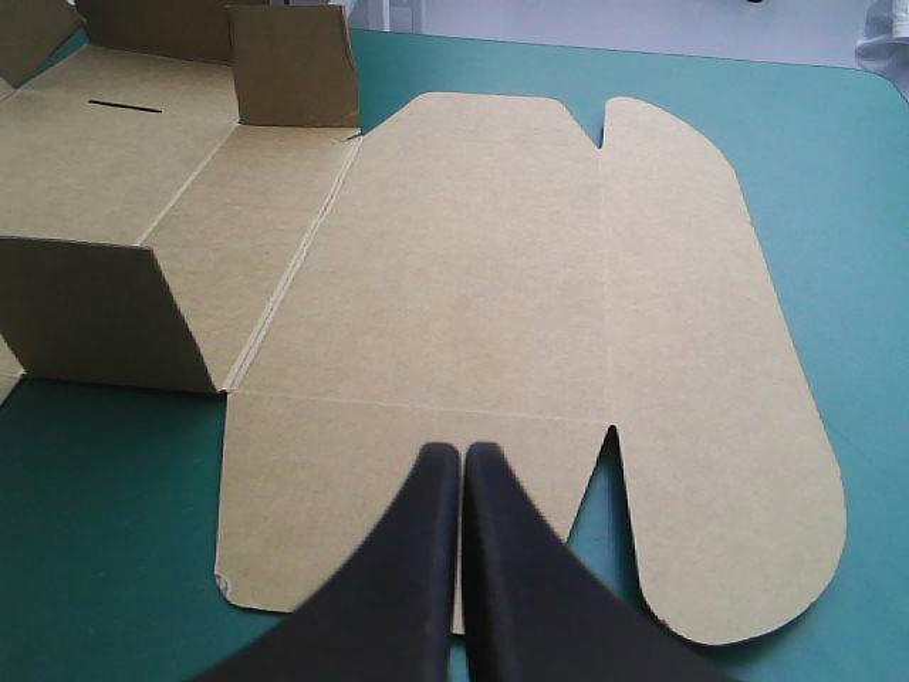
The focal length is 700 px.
[INFO] the lid at (497,270) side relative to gripper (left/right): right
[INFO] the lid at (497,270) axial distance ahead of gripper: 29.8cm
